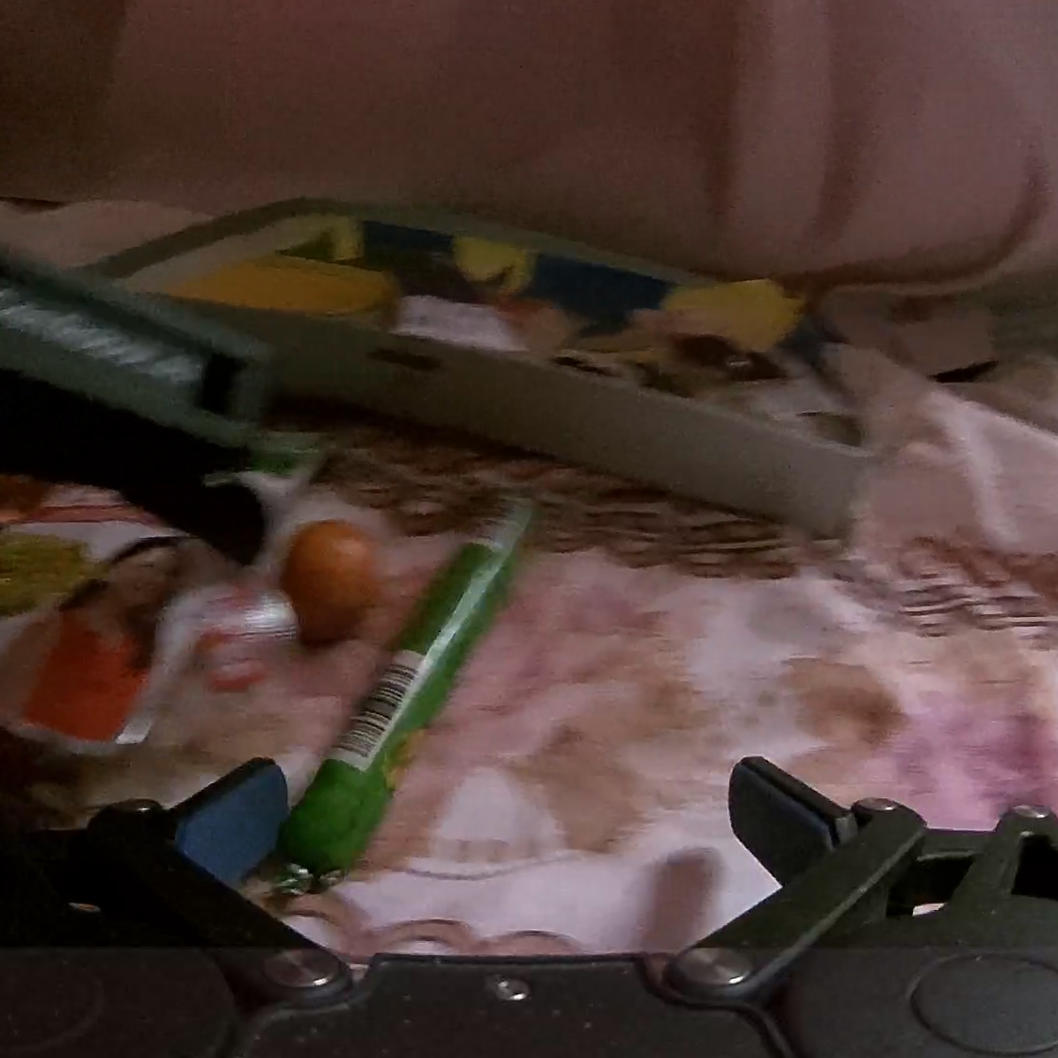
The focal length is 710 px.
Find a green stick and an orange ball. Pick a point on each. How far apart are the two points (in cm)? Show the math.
Green stick: at (425, 659), depth: about 17.5 cm
Orange ball: at (333, 580), depth: about 17.8 cm
Offset across the image: about 3.2 cm
Depth offset = 17.8 - 17.5 = 0.3 cm
Straight-line distance = sqrt(offset across the image^2 + depth offset^2) = sqrt(3.2^2 + 0.3^2) = 3.2 cm
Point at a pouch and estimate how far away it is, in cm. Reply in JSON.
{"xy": [59, 635], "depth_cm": 13.1}
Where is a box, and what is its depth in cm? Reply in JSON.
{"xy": [596, 415], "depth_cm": 22.8}
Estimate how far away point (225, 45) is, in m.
0.443
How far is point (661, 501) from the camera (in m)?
0.244
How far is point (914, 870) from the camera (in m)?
0.078
